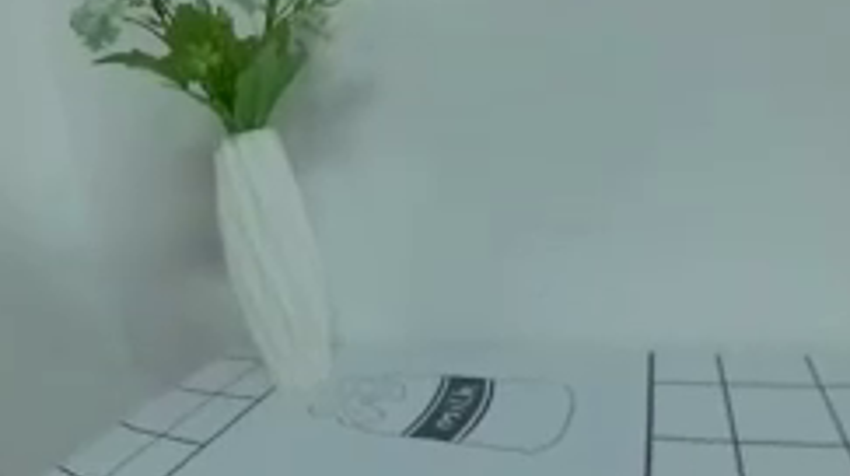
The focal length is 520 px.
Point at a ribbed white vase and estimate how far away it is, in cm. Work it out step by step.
Position in the image: (278, 260)
Edges: (228, 275), (320, 252)
Span in pixels = √((320 − 228)² + (275 − 252)²) = 95 px
Real span ≈ 7.4 cm
Depth = focal length × real span ÷ span in pixels = 520 × 7.4 ÷ 95 = 40.5 cm
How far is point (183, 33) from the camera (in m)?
0.308
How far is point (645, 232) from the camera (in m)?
0.368
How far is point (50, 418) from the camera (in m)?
0.586
